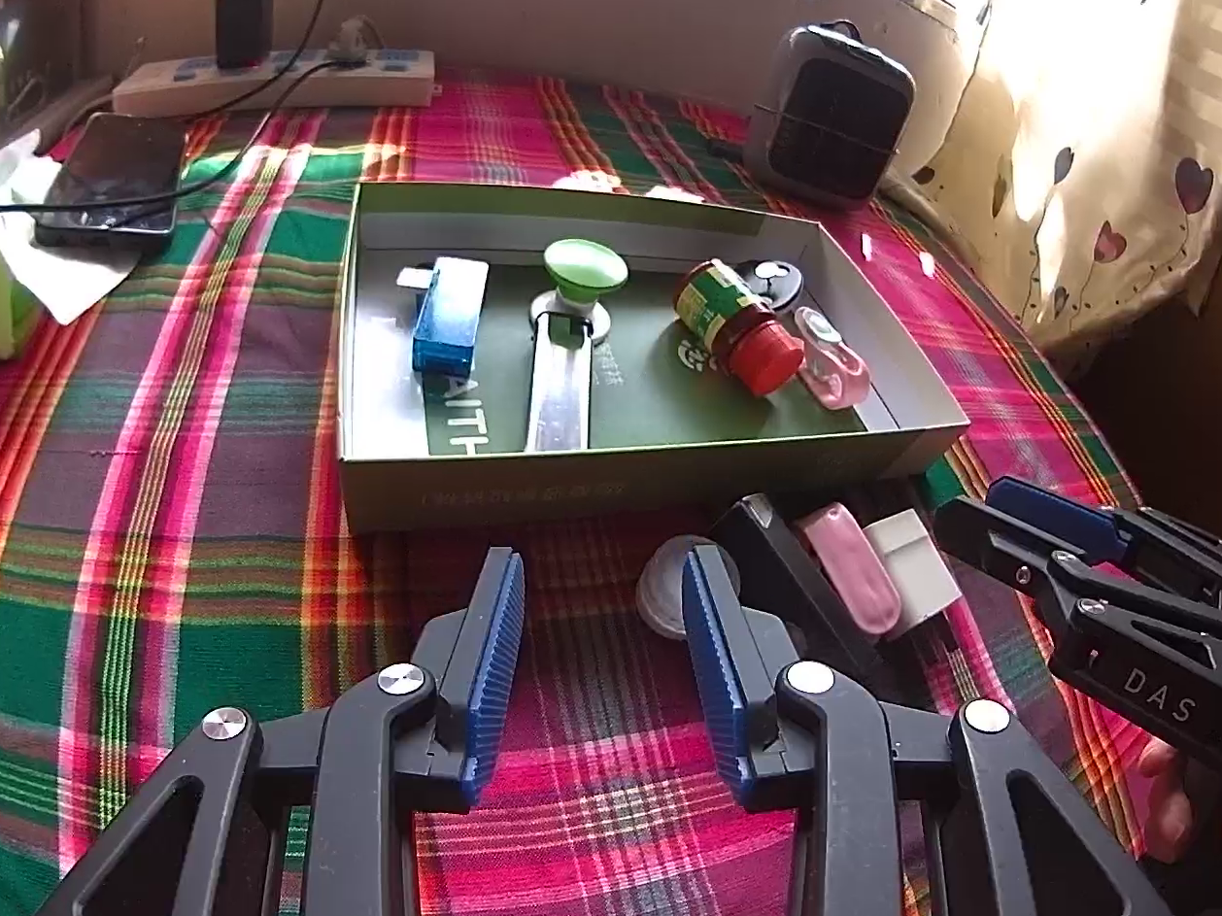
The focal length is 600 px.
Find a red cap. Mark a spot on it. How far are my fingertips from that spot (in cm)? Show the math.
Where the fingertips would meet: at (596, 565), depth ≈ 13.1 cm
Red cap: at (769, 352), depth ≈ 23.0 cm
Forward = object depth - fingertip depth = 23.0 - 13.1 = 9.9 cm
Right of the fingertips ≈ 6.8 cm
Down from the fingertips ≈ -5.7 cm
Total distance = √(forward² + right² + down²) = √(9.9² + 6.8² + (-5.7)²) = 13.3 cm
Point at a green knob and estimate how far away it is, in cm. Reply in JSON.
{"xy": [586, 268], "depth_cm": 22.6}
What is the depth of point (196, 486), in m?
0.158
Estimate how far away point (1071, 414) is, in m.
0.337
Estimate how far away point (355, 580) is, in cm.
15.4
